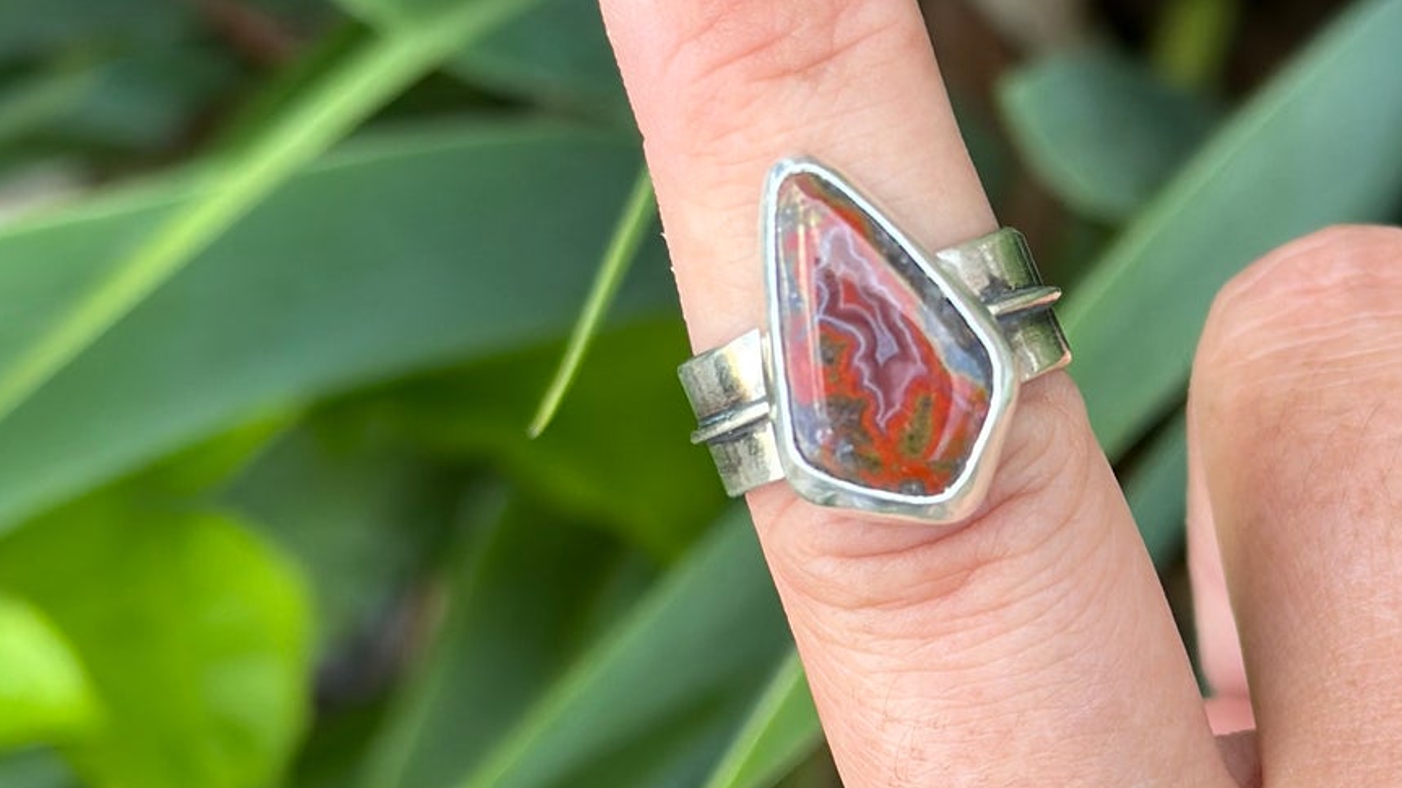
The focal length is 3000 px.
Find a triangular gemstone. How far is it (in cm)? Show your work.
Position in the image: (873, 345)
Opposite edges: (798, 166), (938, 496)
Size in the image = sqrt((938 - 798)^2 + (496 - 166)^2) = 358 px
Physical size: about 1.8 cm
Distance from the camera = focal length * physical size / size in the image = 3000 * 1.8 / 358 = 15.1 cm
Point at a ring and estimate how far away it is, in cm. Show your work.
Position in the image: (873, 358)
Opposite edges: (691, 402), (1058, 301)
Size in the image = sqrt((1058 - 691)^2 + (402 - 301)^2) = 381 px
Physical size: about 1.9 cm
Distance from the camera = focal length * physical size / size in the image = 3000 * 1.9 / 381 = 15.0 cm
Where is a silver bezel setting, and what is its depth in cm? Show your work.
Position in the image: (778, 392)
Opposite edges: (791, 155), (944, 520)
Size in the image = sqrt((944 - 791)^2 + (520 - 155)^2) = 396 px
Physical size: about 2.0 cm
Distance from the camera = focal length * physical size / size in the image = 3000 * 2.0 / 396 = 15.2 cm
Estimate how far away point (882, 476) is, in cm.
15.3
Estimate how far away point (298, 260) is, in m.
0.207
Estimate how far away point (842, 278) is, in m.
0.153
